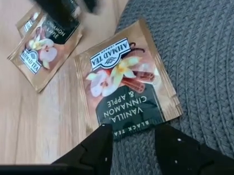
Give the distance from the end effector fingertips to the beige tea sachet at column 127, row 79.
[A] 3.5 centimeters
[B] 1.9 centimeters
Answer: A
